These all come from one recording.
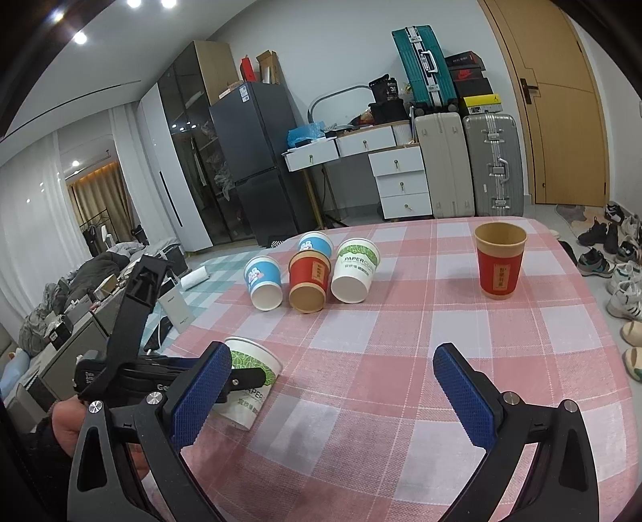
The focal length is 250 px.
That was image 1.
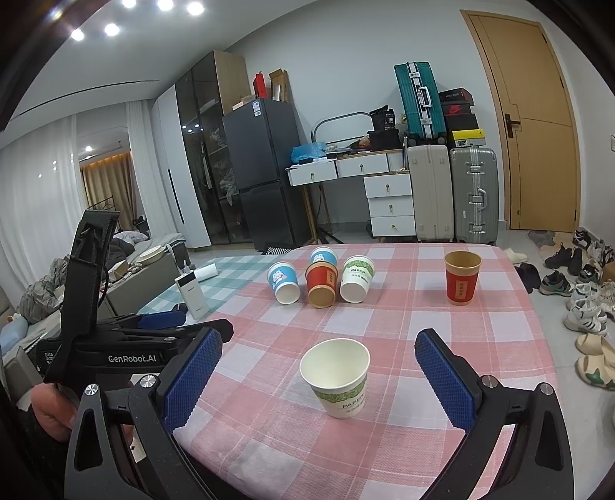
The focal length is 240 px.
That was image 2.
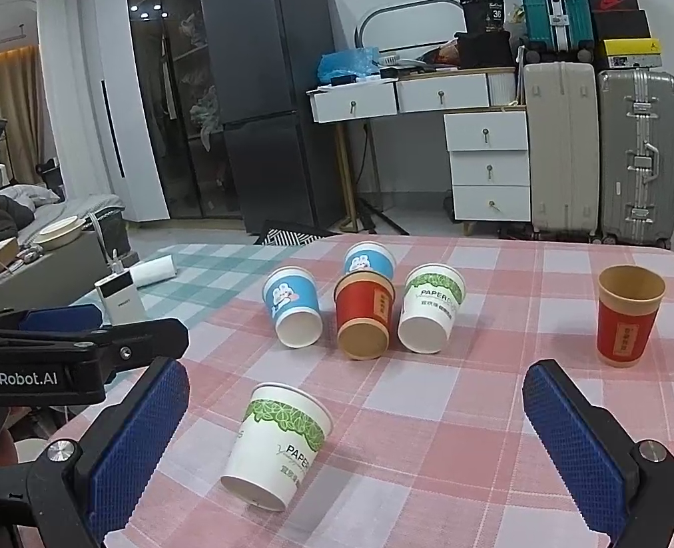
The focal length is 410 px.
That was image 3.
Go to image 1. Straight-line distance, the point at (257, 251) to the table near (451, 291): 866 mm.
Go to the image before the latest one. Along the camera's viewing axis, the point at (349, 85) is 1758 mm out.
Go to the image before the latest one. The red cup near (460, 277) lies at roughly 358 mm from the camera.
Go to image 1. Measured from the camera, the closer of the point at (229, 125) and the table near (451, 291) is the table near (451, 291).
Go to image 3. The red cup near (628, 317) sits 306 mm from the camera.
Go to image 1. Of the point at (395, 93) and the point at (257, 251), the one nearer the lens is the point at (257, 251).
